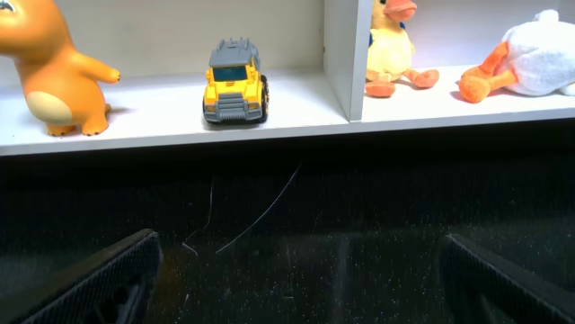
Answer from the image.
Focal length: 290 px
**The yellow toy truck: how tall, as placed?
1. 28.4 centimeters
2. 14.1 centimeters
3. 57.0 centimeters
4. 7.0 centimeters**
4

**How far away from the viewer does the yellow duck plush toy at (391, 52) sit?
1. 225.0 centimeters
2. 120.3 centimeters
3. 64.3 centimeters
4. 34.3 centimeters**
4

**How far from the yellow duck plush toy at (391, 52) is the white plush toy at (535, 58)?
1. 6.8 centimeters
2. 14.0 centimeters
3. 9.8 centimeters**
2

